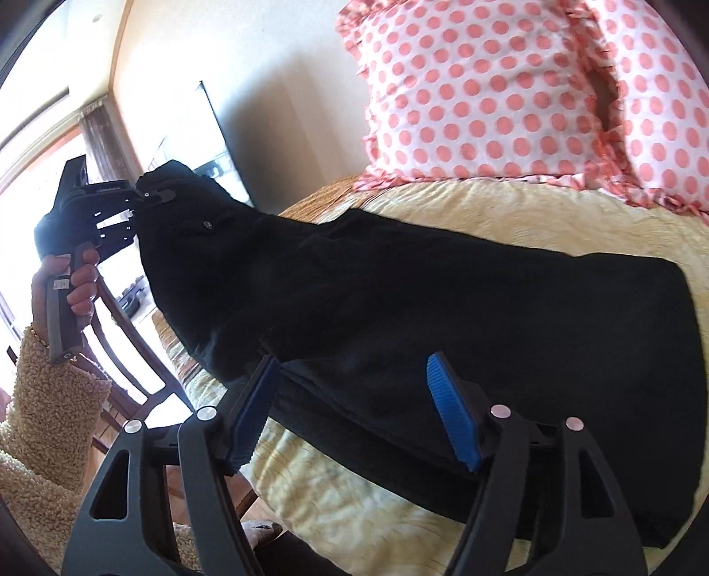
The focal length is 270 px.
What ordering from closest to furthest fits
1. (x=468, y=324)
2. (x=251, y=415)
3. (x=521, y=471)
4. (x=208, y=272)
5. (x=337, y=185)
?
(x=521, y=471) → (x=251, y=415) → (x=468, y=324) → (x=208, y=272) → (x=337, y=185)

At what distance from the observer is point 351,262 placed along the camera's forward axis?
272mm

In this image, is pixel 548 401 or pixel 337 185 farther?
pixel 337 185

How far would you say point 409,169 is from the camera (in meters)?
0.461

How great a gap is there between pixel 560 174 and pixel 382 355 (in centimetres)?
36.9

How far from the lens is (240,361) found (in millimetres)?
214

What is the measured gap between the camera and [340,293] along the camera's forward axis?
0.241 metres

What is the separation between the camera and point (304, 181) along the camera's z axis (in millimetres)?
878

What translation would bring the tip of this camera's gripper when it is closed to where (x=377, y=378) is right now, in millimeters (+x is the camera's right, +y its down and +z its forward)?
(14, 20, 35)

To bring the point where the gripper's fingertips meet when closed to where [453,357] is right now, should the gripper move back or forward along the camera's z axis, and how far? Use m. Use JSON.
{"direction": "forward", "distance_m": 0.030}

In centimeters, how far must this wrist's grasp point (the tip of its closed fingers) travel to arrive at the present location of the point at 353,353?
5.9

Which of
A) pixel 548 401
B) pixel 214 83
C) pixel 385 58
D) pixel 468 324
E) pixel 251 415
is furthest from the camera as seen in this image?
pixel 214 83

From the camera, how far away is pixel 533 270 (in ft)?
0.611

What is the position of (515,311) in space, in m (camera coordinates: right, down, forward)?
(0.114, 0.016, 0.168)

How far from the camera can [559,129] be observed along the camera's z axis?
258 millimetres

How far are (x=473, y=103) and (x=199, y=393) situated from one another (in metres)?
0.517

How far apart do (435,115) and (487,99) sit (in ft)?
0.310

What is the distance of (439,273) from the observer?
22.0cm

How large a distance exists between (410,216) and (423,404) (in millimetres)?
265

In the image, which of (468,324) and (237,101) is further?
(237,101)

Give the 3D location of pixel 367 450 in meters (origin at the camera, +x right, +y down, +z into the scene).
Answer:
(0.007, 0.088, 0.130)

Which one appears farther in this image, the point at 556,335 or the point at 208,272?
the point at 208,272

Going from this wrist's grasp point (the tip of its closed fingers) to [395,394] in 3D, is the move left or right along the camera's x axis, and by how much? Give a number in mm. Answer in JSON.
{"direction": "right", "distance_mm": 23}

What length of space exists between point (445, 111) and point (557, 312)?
0.366 m

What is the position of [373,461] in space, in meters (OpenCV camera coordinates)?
(0.010, 0.091, 0.123)

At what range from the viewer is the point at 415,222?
33.0 cm

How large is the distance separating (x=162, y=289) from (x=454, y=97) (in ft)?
1.597
